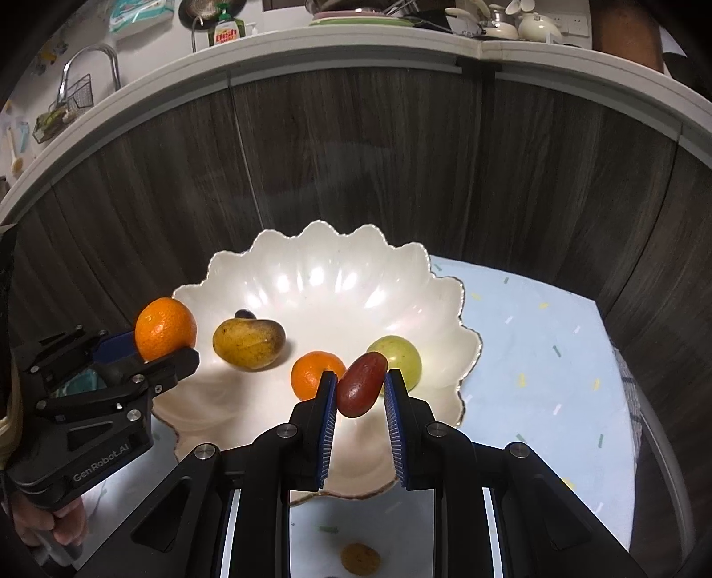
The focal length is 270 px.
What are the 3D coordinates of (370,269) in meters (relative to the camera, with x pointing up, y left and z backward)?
(0.041, -0.012, -0.297)

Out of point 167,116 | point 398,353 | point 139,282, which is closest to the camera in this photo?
point 398,353

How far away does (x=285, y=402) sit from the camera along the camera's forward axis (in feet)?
0.740

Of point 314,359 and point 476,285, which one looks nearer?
point 314,359

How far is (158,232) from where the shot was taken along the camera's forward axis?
385mm

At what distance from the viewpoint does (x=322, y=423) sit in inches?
3.17

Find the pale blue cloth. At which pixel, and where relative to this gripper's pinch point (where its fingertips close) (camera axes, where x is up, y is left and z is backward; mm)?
(548, 338), offset (2, -211, -124)

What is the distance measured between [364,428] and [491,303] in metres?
0.204

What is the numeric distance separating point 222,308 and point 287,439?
24.5 centimetres

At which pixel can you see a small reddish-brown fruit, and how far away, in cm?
(362, 385), 10.9 cm

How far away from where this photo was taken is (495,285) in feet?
1.037

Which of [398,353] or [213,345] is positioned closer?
[398,353]

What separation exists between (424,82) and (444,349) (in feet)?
1.450

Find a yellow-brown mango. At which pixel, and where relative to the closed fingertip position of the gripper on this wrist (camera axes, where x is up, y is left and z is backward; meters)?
[248, 343], offset (0.005, 0.097, -0.094)

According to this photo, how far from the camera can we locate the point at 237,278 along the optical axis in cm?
28.8

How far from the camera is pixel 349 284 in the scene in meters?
0.305

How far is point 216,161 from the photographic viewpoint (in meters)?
0.348

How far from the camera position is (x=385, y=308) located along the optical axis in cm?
28.6

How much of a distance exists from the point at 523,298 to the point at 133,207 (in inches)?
24.44

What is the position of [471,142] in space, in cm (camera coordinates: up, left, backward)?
(33.2, -22.8, -44.6)
